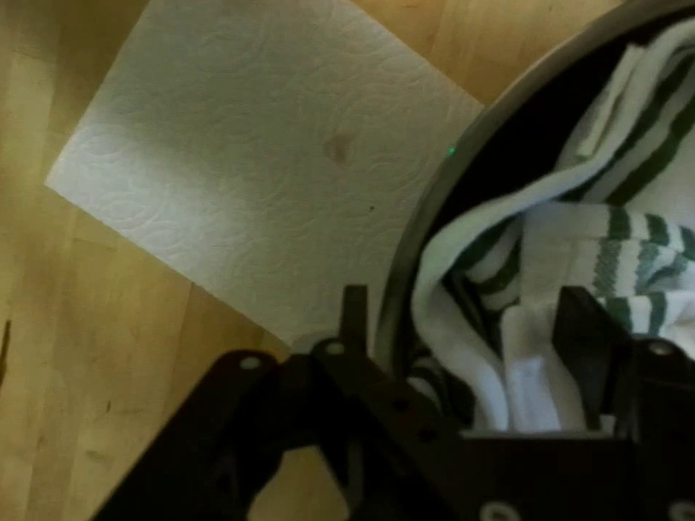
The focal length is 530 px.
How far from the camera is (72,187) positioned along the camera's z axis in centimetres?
30.1

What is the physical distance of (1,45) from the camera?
0.285m

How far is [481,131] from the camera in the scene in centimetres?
16.0

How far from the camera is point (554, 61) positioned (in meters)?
0.154

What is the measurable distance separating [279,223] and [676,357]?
22.2 cm

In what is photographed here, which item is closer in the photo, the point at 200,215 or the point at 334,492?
the point at 200,215

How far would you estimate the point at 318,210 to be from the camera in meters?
0.302

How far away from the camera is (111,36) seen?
0.282 m

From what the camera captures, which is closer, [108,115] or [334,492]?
[108,115]

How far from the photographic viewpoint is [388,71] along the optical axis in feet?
0.930

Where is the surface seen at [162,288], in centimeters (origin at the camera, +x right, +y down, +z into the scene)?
(-10.8, 1.6, 31.4)

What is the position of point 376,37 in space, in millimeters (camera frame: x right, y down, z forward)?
(15, -117, 280)

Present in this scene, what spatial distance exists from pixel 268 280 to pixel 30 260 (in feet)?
0.447

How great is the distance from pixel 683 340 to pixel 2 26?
0.339m

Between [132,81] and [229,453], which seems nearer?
[229,453]

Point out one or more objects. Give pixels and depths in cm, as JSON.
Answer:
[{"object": "green-striped white cloth towel", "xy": [671, 195], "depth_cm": 16.5}]

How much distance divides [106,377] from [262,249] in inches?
4.96

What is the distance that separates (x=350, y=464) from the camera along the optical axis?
4.16 inches
